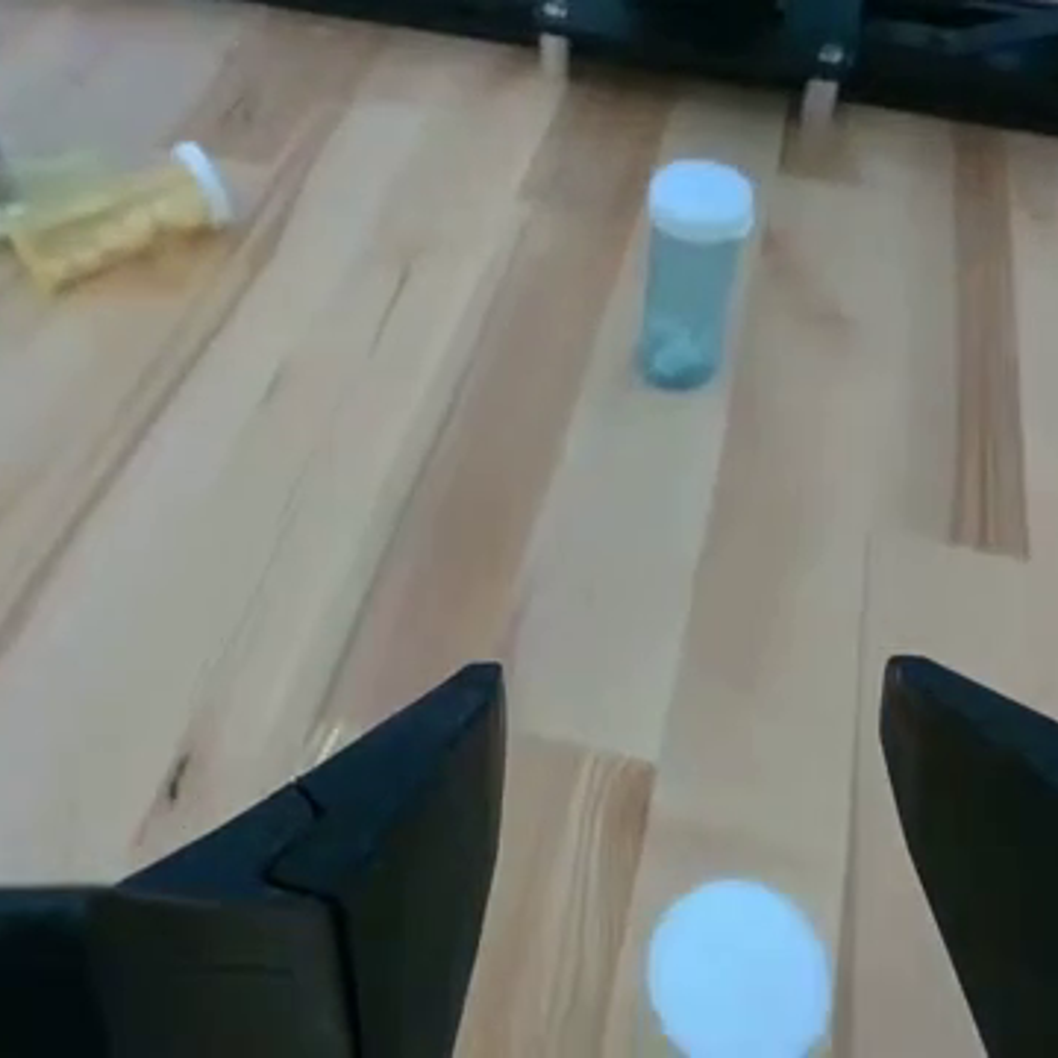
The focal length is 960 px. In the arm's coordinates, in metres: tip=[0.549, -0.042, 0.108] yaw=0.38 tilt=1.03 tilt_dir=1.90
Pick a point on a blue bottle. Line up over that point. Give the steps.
Blue bottle: at (697, 189)
Spot straight below the gripper: (618, 958)
Offset right in the image: about 0.017 m
Offset up in the image: about 0.170 m
Image right, in the arm's axes = (cos(yaw), sin(yaw)) = (cos(0.38), sin(0.38)) = (0.929, 0.371)
Image up, in the arm's axes = (-sin(yaw), cos(yaw)) = (-0.371, 0.929)
Move = offset right * image right + offset up * image up = 0.017 * (0.929, 0.371) + 0.170 * (-0.371, 0.929) = (-0.047, 0.164) m
Target = tip + move = (0.549, -0.042) + (-0.047, 0.164) = (0.502, 0.122) m
Distance to move = sqrt((-0.047)^2 + 0.164^2) = 0.171 m
Lined up to begin with (within 0.02 m)? 0.171 >= 0.02, so no
